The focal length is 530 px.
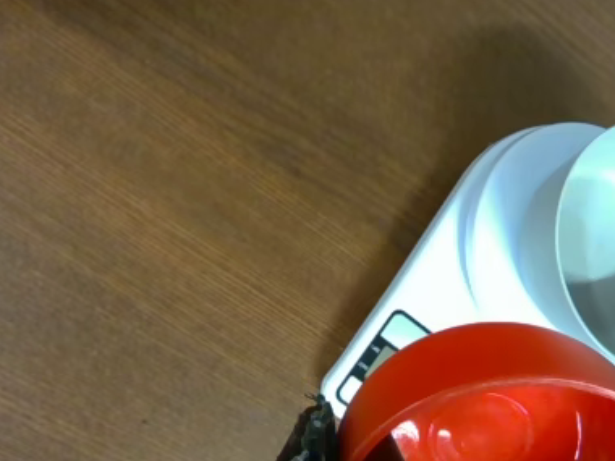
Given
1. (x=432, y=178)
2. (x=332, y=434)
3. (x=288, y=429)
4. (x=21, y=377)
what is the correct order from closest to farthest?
(x=332, y=434) → (x=21, y=377) → (x=288, y=429) → (x=432, y=178)

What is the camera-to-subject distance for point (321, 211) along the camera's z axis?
0.286 metres

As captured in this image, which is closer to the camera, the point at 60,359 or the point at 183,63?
the point at 60,359

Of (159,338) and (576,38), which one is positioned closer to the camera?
(159,338)

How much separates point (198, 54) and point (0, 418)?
19.7 centimetres

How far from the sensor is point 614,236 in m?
0.276

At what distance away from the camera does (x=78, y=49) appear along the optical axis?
0.270 m

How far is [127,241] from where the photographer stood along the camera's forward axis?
0.264 metres

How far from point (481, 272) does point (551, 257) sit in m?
0.048

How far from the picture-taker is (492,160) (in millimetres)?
280

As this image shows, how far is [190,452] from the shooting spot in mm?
257

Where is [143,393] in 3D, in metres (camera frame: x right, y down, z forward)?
(-0.078, 0.079, 0.256)

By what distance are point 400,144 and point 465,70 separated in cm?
6.7

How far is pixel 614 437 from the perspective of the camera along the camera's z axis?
0.294ft

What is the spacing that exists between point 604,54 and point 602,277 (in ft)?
0.548

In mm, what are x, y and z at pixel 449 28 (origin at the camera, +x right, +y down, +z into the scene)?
(87, -123, 318)

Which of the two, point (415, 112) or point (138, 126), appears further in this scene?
point (415, 112)

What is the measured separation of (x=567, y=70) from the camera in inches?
13.17

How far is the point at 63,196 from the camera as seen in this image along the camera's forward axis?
260 mm

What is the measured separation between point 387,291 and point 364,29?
15.2 cm

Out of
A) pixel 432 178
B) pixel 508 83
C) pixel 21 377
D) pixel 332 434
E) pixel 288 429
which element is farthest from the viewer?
pixel 508 83

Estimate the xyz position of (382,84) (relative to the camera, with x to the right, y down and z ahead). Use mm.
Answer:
(44, -84, 304)

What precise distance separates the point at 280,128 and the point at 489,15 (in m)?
0.157
